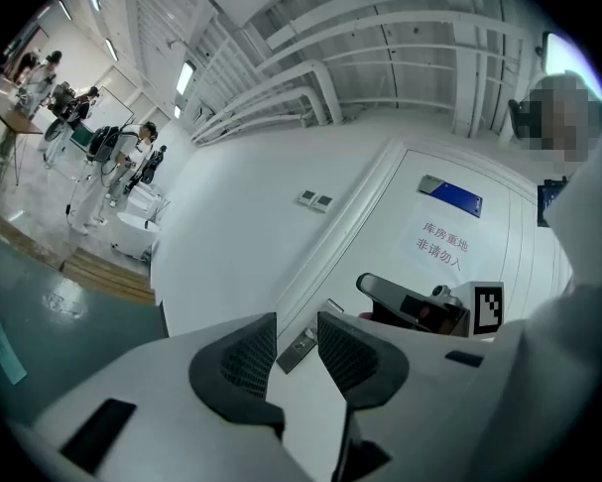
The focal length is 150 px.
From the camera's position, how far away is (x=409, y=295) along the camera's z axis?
142 millimetres

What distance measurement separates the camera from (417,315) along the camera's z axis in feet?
0.43

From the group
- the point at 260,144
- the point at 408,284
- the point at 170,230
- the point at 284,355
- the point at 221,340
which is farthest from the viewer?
the point at 170,230

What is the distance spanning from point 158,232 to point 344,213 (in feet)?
8.43

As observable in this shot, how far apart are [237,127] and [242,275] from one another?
2332 mm

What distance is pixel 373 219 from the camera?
1.942 ft

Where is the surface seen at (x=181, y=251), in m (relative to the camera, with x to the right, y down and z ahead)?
(-1.174, 0.104, 1.243)

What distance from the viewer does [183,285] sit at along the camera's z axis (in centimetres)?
98.8

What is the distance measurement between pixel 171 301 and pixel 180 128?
5.38m

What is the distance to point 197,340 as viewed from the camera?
0.06 meters

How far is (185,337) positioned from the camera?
0.06 m

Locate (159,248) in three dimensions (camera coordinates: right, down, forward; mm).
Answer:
(-2087, 110, 1701)

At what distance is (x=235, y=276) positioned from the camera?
777 millimetres

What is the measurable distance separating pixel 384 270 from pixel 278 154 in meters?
1.20

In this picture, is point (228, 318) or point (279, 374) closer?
point (279, 374)

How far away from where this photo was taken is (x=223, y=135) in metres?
2.36

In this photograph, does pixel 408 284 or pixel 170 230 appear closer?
pixel 408 284

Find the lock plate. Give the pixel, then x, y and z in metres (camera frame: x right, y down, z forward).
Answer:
[297,352], at (-0.012, 0.420, 0.487)
